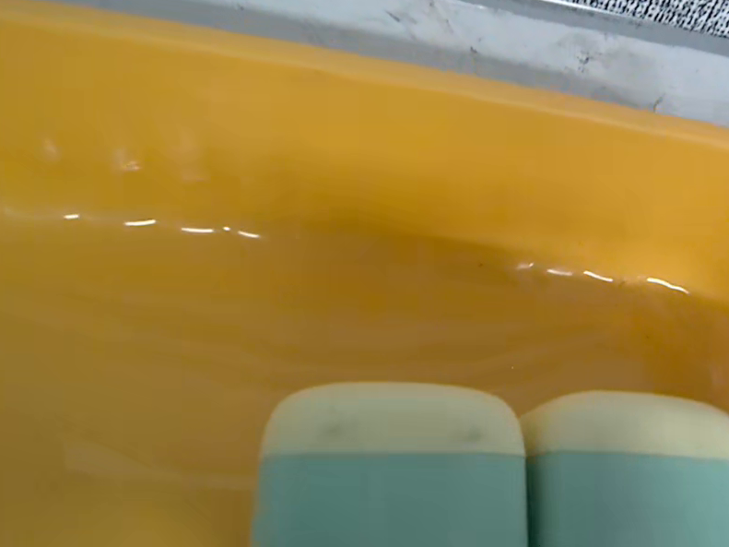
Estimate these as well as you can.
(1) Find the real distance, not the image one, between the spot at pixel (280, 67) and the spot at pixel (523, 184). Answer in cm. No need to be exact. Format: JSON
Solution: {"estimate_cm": 8}
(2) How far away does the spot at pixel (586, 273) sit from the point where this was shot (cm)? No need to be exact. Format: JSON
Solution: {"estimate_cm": 22}
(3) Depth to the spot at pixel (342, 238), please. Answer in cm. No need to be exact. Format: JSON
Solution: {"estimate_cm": 22}
